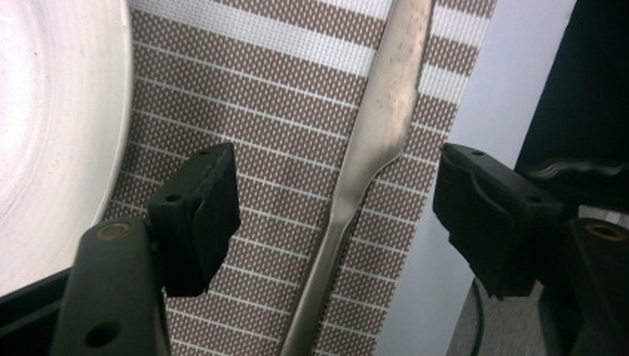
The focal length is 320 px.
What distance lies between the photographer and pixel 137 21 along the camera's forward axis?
128mm

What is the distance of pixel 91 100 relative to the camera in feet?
0.340

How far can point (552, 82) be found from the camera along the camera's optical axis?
132 mm

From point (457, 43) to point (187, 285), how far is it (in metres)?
0.129

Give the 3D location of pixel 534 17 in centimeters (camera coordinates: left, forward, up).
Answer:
(-8.8, 12.7, 6.4)

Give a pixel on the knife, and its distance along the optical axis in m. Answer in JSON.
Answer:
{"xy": [356, 169], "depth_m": 0.131}

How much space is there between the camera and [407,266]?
139 mm

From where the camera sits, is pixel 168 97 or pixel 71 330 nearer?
pixel 71 330

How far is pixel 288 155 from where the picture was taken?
13.4cm

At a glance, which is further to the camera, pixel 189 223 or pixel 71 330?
pixel 189 223

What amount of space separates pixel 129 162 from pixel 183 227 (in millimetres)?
82

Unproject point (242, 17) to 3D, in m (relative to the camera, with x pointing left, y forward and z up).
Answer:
(0.029, 0.128, 0.064)

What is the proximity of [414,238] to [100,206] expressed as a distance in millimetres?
117

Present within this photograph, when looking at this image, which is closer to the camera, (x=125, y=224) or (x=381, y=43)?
(x=125, y=224)

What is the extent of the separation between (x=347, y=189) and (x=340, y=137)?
0.071ft

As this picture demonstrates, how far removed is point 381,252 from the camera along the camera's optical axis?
138mm

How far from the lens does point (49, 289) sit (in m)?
0.064

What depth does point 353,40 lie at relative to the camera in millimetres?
129

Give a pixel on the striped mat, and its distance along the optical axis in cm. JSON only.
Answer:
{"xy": [297, 149], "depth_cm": 13.4}
